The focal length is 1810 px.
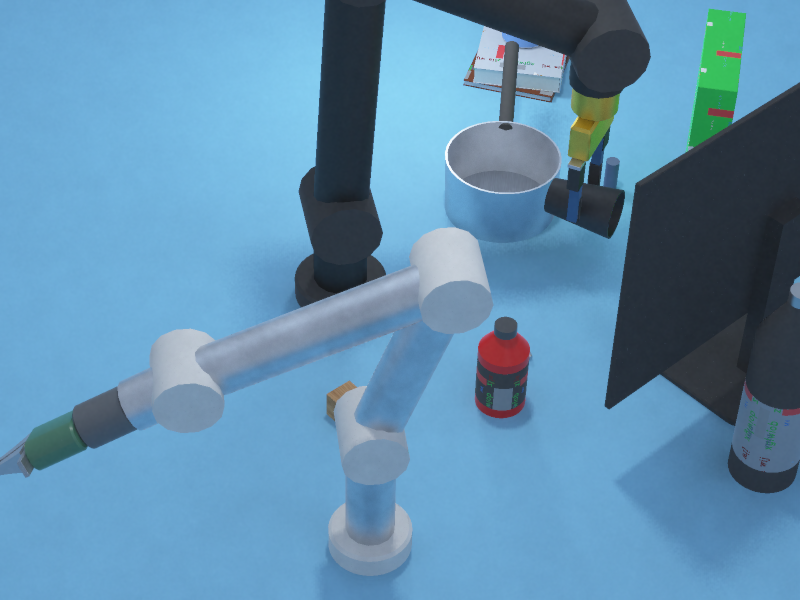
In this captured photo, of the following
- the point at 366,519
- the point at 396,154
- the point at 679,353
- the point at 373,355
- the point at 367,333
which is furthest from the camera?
the point at 396,154

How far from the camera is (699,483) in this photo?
2.314m

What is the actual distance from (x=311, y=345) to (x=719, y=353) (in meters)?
0.749

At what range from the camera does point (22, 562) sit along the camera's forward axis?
7.222ft

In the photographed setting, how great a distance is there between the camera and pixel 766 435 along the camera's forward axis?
7.330 feet

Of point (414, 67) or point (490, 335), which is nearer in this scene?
point (490, 335)

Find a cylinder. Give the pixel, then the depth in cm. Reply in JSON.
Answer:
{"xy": [611, 172], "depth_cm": 270.6}

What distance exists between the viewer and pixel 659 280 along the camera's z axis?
216.2 cm

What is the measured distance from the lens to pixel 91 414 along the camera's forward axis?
6.546 ft

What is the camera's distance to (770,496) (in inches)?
90.57

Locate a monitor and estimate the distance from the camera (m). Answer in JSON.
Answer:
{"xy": [710, 259], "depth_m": 2.227}

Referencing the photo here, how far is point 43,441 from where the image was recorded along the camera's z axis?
200.1 cm

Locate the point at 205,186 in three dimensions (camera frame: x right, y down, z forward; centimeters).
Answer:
(-29.3, -17.1, 272.6)

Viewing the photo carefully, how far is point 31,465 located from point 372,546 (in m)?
0.430

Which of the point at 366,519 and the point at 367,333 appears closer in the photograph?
the point at 367,333

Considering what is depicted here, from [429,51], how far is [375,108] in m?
0.692

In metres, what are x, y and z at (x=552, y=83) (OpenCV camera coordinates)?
(0.243, -0.345, 2.888)

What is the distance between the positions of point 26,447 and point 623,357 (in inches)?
28.35

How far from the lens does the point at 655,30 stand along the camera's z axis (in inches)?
119.91
